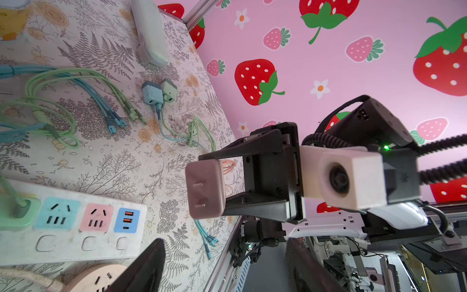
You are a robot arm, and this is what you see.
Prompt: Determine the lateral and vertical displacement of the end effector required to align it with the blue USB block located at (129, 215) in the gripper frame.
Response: 158 millimetres to the left, 119 millimetres down

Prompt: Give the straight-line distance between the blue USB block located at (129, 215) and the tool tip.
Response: 241 millimetres

